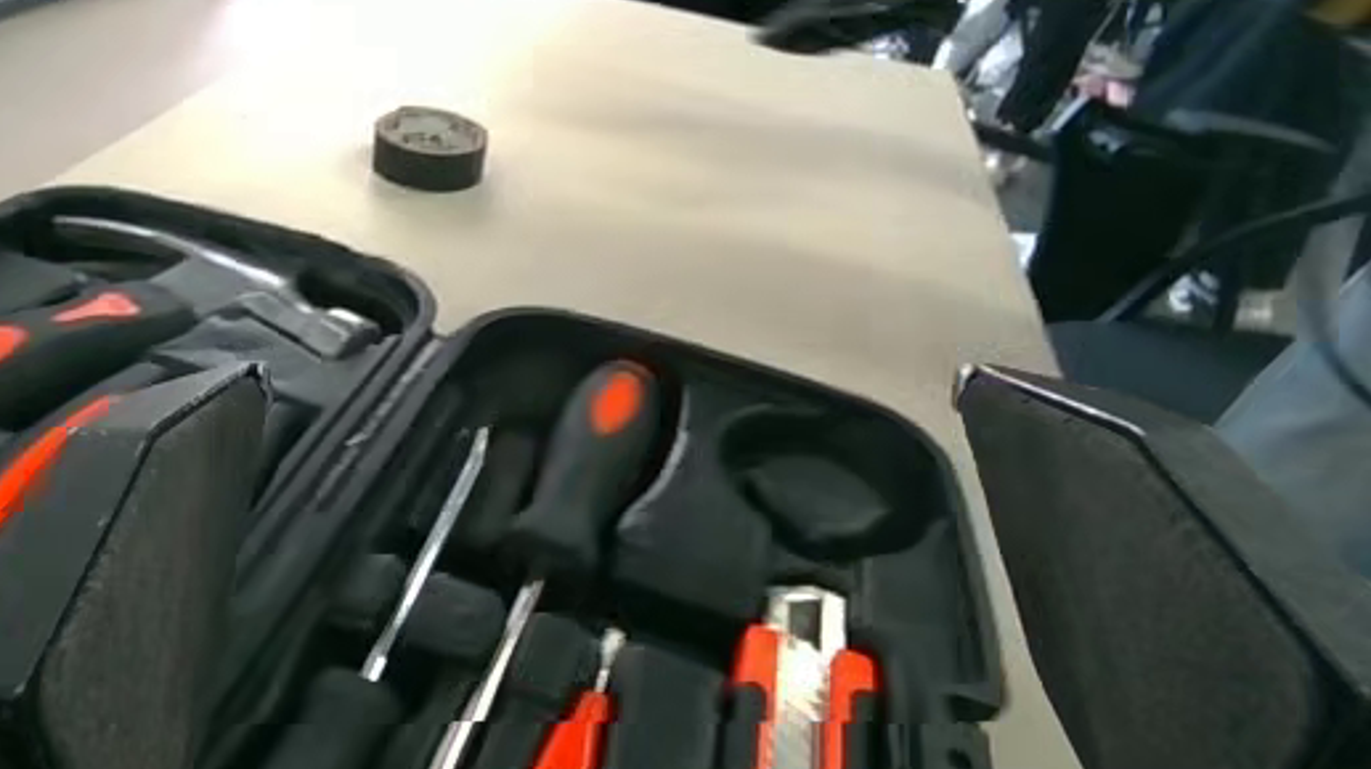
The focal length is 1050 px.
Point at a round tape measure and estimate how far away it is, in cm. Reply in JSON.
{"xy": [430, 149], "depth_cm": 43.5}
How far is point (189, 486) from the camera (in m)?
0.083
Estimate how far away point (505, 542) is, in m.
0.239
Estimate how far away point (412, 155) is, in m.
0.434
